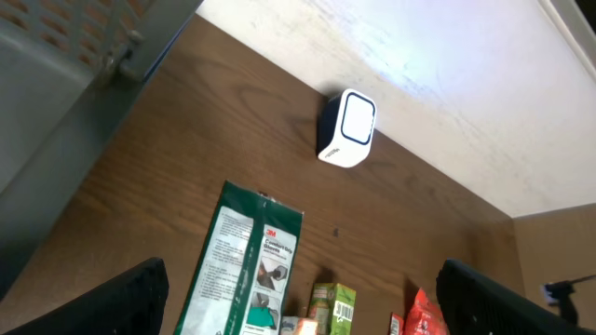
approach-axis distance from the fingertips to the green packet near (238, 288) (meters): 0.210
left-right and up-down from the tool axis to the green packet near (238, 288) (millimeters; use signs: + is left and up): [79, -238]
